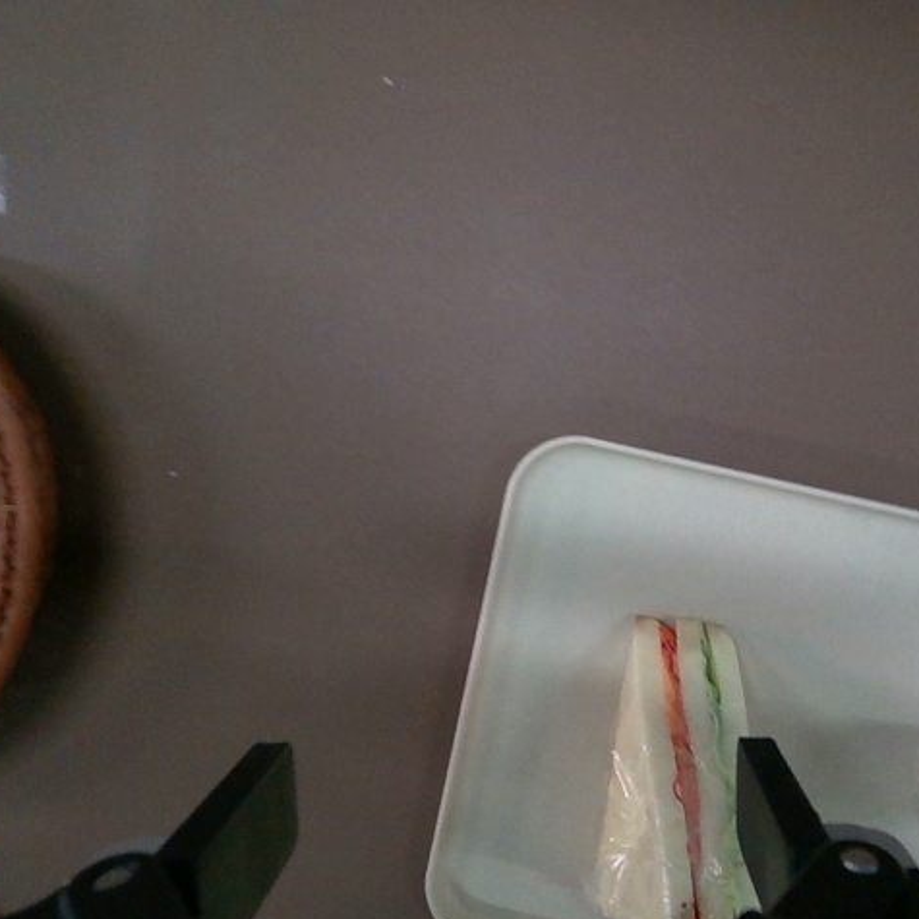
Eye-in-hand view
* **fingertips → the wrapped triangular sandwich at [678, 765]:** 6.8 in
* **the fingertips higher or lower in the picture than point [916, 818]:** higher
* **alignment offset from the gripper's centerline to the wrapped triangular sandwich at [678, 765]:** right by 2.3 in / down by 3.6 in
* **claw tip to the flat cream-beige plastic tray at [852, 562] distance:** 9.5 in
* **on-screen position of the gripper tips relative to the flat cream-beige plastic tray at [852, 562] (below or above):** below
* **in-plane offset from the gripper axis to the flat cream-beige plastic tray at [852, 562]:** right by 5.8 in / down by 0.8 in
